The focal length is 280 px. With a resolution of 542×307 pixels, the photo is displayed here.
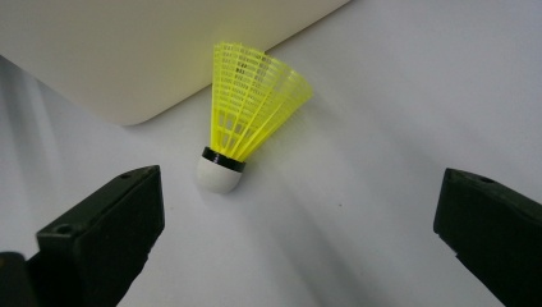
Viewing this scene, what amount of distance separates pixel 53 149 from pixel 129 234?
0.631 ft

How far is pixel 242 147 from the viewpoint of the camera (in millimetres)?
168

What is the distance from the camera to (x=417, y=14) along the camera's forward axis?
21.5 centimetres

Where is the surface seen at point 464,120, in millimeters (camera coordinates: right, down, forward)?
(124, -21, 176)

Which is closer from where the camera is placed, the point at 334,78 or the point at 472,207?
the point at 472,207

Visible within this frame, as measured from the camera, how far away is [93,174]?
0.646 ft

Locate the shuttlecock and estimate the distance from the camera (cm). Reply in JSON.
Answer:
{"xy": [247, 122], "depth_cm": 16.5}

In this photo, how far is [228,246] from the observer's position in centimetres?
16.5

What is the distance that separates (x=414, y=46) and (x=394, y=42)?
0.048 ft

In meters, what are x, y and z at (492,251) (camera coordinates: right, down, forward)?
(0.056, 0.025, 0.070)

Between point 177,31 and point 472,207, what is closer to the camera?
point 472,207

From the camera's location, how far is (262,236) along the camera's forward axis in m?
0.164

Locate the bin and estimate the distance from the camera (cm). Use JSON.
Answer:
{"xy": [159, 44], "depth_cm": 15.3}

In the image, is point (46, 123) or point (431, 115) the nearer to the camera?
point (431, 115)

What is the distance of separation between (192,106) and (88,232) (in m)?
0.161

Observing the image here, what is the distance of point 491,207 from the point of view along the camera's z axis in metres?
0.069

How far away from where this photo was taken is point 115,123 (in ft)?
0.632

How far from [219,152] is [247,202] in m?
0.036

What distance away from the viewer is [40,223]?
0.614 feet
